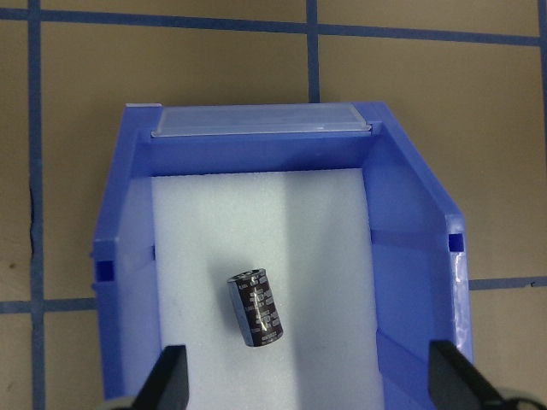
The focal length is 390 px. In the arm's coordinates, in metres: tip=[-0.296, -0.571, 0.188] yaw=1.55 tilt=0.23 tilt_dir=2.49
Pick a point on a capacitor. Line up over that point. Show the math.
Capacitor: pixel (251, 296)
Where the gripper would land: (267, 302)
Offset right in the picture ≈ -0.012 m
Offset up in the picture ≈ 0.005 m
Picture right, in the arm's axes = (cos(yaw), sin(yaw)) = (cos(1.55), sin(1.55)) = (0.021, 1.000)
Picture up, in the arm's axes = (-sin(yaw), cos(yaw)) = (-1.000, 0.021)
Move = offset right * picture right + offset up * picture up = -0.012 * (0.021, 1.000) + 0.005 * (-1.000, 0.021) = (-0.005, -0.012) m
Target = tip + move = (-0.296, -0.571) + (-0.005, -0.012) = (-0.301, -0.583) m
Distance to move = sqrt((-0.005)^2 + (-0.012)^2) = 0.013 m
Lined up already (within 0.02 m)? 0.013 < 0.02, so yes
